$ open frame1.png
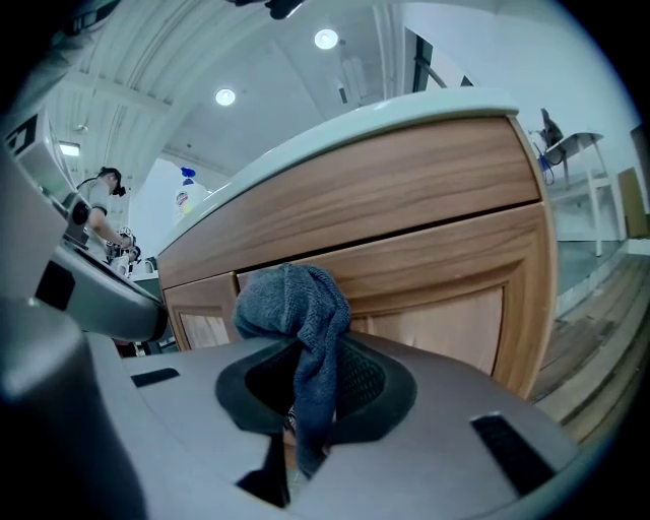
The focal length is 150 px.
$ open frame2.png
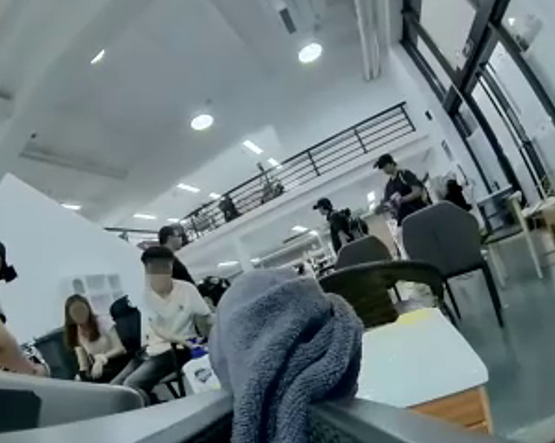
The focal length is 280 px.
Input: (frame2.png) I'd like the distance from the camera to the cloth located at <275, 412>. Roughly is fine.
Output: approximately 79 mm
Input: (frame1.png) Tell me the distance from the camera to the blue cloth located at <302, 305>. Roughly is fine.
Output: approximately 94 mm
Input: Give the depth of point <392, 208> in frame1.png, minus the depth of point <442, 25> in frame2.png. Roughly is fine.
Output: -3417 mm
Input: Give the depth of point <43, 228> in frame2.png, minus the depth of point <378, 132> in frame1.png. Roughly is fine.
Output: 3345 mm
